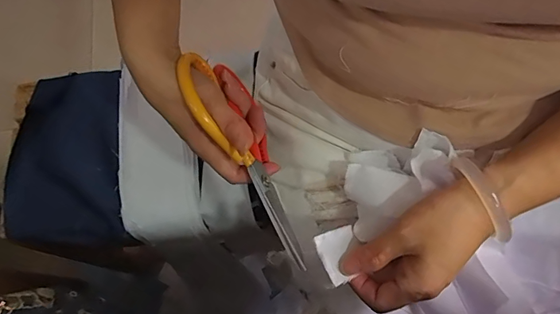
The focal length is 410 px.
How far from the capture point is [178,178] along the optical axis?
1.726 feet

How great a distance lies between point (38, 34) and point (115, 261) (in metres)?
1.201

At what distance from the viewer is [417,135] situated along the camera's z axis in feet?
1.070

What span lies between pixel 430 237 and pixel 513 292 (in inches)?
3.99

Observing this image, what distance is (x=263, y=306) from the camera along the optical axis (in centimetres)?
88.0

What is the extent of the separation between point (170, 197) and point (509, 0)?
1.387 ft

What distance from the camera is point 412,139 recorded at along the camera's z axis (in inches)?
12.98

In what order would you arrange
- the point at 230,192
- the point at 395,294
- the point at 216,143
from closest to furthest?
1. the point at 395,294
2. the point at 216,143
3. the point at 230,192

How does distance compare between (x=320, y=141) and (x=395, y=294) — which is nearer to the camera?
(x=395, y=294)

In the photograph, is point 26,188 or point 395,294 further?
point 26,188

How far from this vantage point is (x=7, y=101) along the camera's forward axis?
5.077 ft

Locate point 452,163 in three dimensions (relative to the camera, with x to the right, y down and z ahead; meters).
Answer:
(0.133, 0.005, 0.318)

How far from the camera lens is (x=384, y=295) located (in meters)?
0.299

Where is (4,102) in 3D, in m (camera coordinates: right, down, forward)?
(-1.031, -0.205, 1.541)

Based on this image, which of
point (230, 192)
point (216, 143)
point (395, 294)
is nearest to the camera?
point (395, 294)

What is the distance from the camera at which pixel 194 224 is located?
1.721ft

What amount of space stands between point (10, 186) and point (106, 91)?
0.172 m

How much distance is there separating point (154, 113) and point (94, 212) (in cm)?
14.9

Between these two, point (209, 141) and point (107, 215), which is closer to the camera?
point (209, 141)

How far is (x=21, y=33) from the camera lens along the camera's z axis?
153.5 centimetres

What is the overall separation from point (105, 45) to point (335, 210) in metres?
1.058

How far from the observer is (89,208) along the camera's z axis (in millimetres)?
529

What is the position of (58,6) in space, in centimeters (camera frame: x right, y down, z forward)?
(-85.6, -58.5, 159.1)
